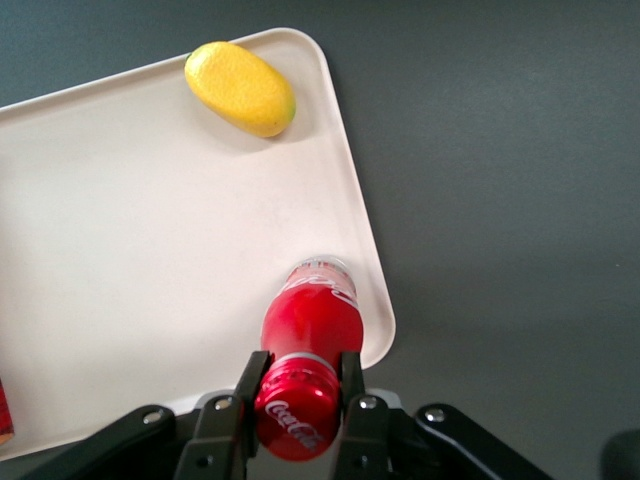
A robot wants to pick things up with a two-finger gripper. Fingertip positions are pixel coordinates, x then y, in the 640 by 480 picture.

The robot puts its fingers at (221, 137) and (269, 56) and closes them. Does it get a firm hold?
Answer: Yes

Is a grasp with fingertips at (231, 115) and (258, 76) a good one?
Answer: No

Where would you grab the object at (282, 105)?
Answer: [[223, 138], [267, 55]]

